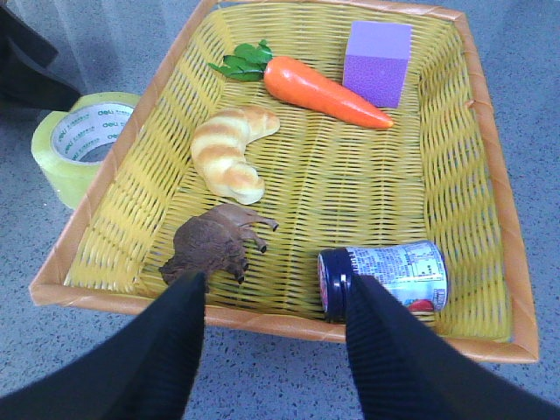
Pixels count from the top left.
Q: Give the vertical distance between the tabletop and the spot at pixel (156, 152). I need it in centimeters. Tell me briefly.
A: Its height is 4.7 centimeters.
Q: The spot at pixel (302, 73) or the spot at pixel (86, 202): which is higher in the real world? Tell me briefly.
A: The spot at pixel (86, 202) is higher.
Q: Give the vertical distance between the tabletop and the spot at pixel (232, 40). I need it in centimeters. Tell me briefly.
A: It's 2.9 centimeters up.
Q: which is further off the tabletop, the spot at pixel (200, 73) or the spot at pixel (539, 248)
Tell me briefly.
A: It's the spot at pixel (200, 73).
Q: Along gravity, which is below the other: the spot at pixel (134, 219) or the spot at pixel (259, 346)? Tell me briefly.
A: It's the spot at pixel (259, 346).
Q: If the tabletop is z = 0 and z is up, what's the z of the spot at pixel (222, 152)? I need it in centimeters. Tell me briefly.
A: It's 4.4 centimeters up.
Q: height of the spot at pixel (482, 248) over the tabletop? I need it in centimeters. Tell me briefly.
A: It's 5.7 centimeters up.
